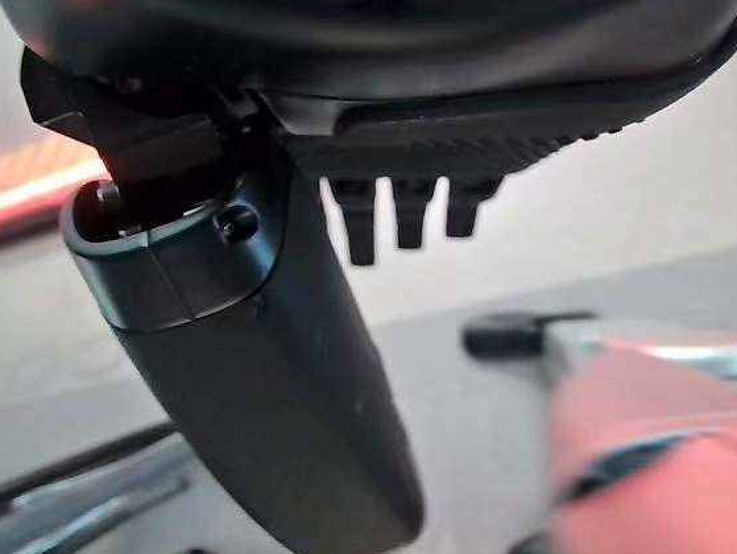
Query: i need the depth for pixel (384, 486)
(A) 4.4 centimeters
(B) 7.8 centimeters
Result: (B)
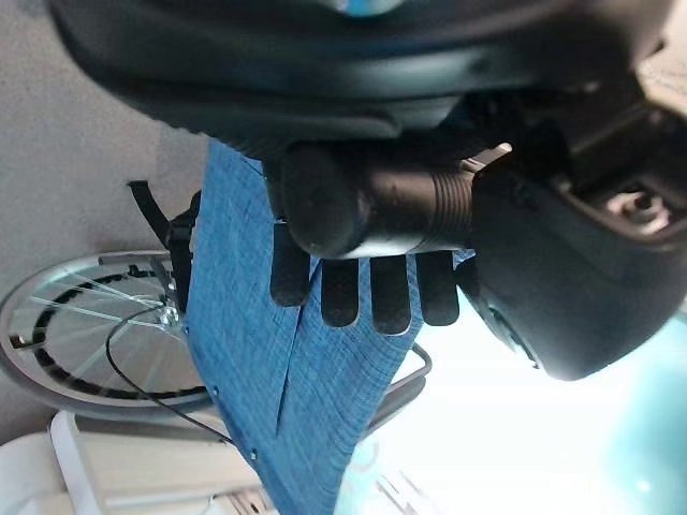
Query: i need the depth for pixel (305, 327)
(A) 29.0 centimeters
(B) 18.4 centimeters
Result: (A)
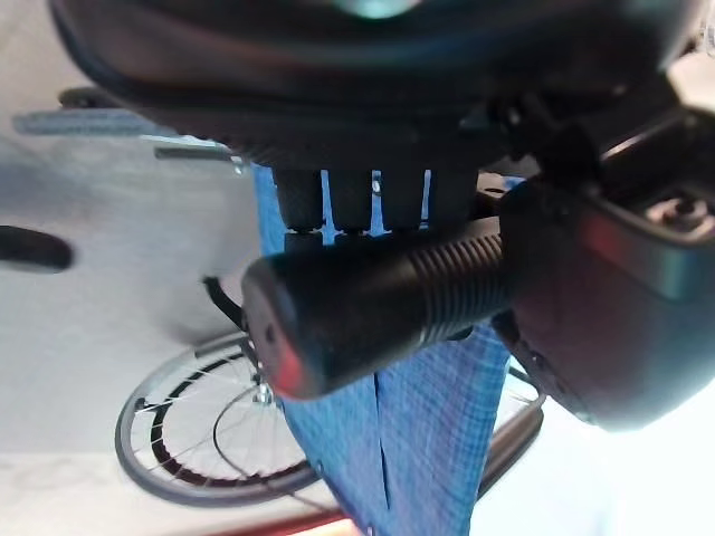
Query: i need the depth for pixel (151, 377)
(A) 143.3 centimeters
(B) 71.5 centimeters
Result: (B)
